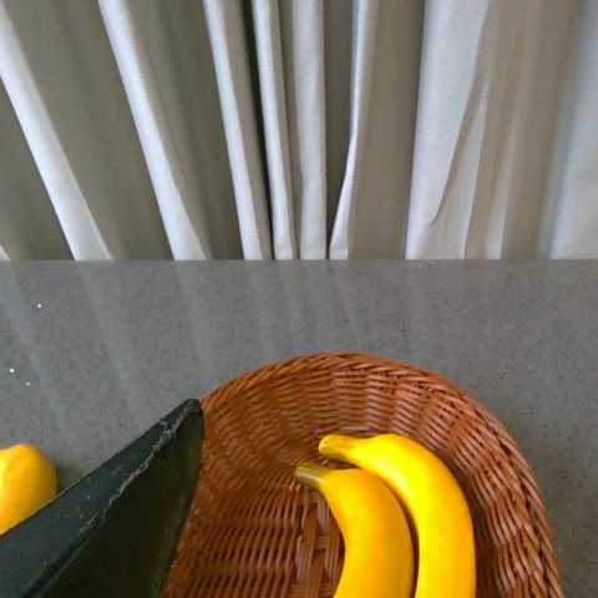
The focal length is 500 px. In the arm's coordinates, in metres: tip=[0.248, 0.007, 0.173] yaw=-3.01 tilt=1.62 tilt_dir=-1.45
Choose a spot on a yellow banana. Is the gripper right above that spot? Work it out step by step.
Yellow banana: at (416, 476)
Going straight down, the gripper lands: below the image
Error right in the image ≈ 0.017 m
Error up in the image ≈ 0.153 m
Image right, in the arm's axes = (cos(yaw), sin(yaw)) = (cos(-3.01), sin(-3.01)) = (-0.991, -0.131)
Image up, in the arm's axes = (-sin(yaw), cos(yaw)) = (0.131, -0.991)
Move = error right × image right + error up × image up = 0.017 × (-0.991, -0.131) + 0.153 × (0.131, -0.991) = (0.003, -0.154) m
New position = tip + move = (0.248, 0.007) + (0.003, -0.154) = (0.251, -0.147) m
Distance to move = √(0.003² + (-0.154)²) = 0.154 m
Lined up (within 0.02 m)? 0.154 ≥ 0.02, so no
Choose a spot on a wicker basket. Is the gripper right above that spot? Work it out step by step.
Wicker basket: at (262, 536)
Going straight down, the gripper lands: below the image
Error right in the image ≈ -0.084 m
Error up in the image ≈ 0.140 m
Image right, in the arm's axes = (cos(yaw), sin(yaw)) = (cos(-3.01), sin(-3.01)) = (-0.991, -0.131)
Image up, in the arm's axes = (-sin(yaw), cos(yaw)) = (0.131, -0.991)
Move = error right × image right + error up × image up = -0.084 × (-0.991, -0.131) + 0.140 × (0.131, -0.991) = (0.102, -0.128) m
New position = tip + move = (0.248, 0.007) + (0.102, -0.128) = (0.350, -0.121) m
Distance to move = √(0.102² + (-0.128)²) = 0.164 m
Lined up (within 0.02 m)? 0.164 ≥ 0.02, so no
